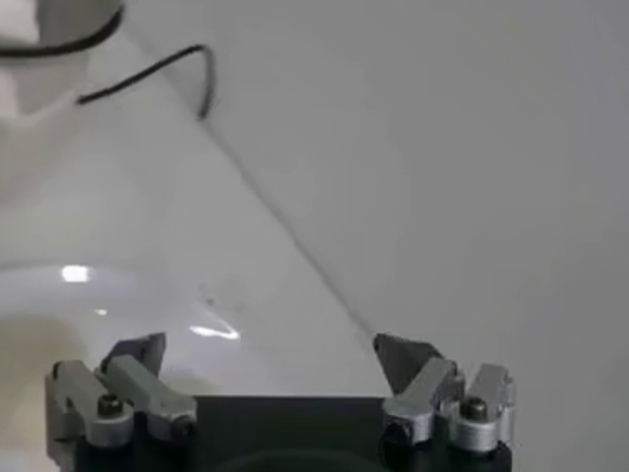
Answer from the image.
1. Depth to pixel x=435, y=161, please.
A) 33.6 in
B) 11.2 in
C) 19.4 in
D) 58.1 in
C
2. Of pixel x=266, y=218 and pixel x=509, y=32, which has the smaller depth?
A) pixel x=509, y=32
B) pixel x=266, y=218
A
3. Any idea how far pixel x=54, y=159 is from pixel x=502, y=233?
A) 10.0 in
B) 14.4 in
B
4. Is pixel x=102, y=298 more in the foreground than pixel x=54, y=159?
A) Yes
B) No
A
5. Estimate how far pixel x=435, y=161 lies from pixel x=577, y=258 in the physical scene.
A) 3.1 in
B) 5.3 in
B
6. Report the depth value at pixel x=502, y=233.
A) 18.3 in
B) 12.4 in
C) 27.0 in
A
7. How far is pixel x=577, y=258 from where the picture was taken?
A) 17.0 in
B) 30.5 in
A
